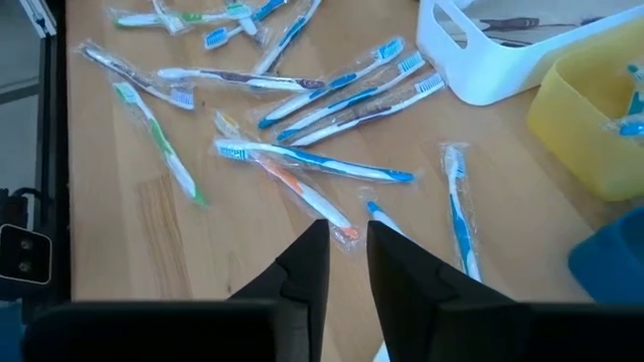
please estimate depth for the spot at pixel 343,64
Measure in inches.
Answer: 14.5 in
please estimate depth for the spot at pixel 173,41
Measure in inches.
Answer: 15.7 in
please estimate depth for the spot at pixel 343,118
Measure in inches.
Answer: 13.0 in
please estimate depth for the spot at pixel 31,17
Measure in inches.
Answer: 16.1 in
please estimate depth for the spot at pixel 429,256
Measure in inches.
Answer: 3.1 in
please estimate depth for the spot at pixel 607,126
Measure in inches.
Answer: 9.6 in
